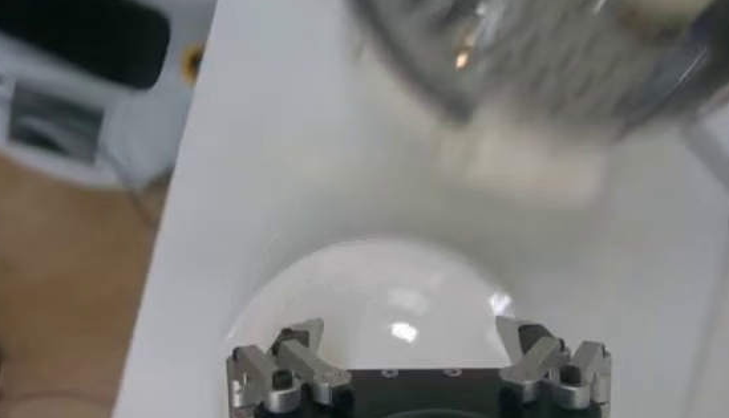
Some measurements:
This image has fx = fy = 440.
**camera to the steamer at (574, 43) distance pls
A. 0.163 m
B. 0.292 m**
B. 0.292 m

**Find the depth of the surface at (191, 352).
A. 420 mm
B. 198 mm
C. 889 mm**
A. 420 mm

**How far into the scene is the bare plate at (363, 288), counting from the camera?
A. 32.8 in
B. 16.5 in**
B. 16.5 in

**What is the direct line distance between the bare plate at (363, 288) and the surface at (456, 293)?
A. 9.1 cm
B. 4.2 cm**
A. 9.1 cm

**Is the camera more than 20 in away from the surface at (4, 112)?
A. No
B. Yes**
B. Yes

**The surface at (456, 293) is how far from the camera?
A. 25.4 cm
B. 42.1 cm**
B. 42.1 cm

